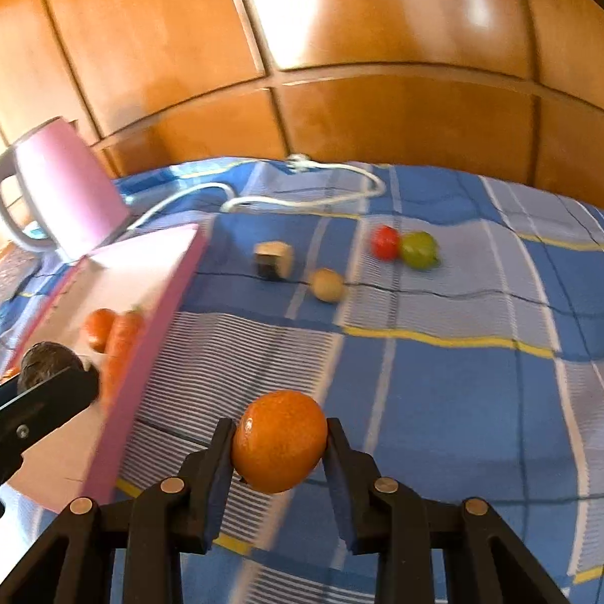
Would turning the camera left swing it toward or away from the blue checked cloth at pixel x=517, y=374?
a: away from
b: toward
a
To set a cup down as far from the blue checked cloth at pixel x=517, y=374 as possible, which side of the image should it go on, right or left?
a: right
b: left
b
